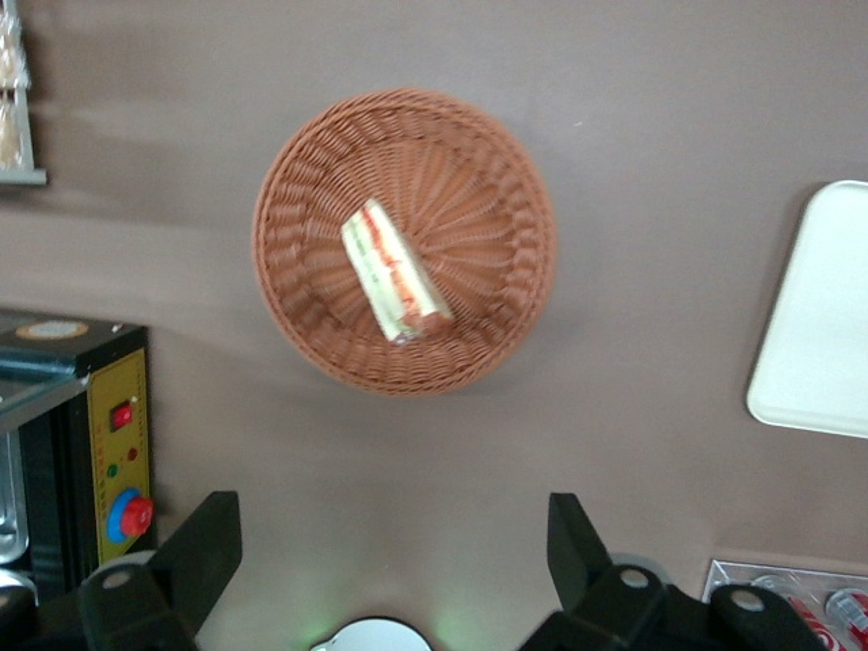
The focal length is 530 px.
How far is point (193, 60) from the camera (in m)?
0.518
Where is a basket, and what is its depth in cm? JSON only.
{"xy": [453, 179], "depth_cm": 52.5}
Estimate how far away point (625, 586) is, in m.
0.102
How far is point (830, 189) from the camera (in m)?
0.521
